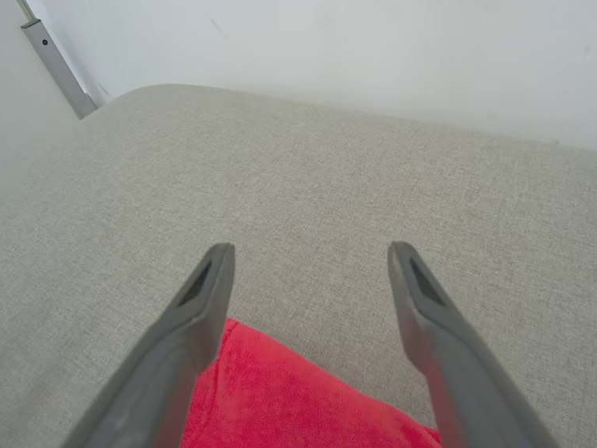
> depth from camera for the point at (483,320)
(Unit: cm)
I'd say 23 centimeters.
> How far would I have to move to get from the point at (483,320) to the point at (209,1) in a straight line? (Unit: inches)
Somewhere around 24 inches.
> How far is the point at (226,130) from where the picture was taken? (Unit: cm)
The point at (226,130) sits about 43 centimeters away.
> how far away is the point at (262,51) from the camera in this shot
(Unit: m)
Its depth is about 0.62 meters.
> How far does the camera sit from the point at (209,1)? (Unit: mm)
Estimated at 607 millimeters.
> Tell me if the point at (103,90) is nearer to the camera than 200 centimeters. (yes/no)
Yes.
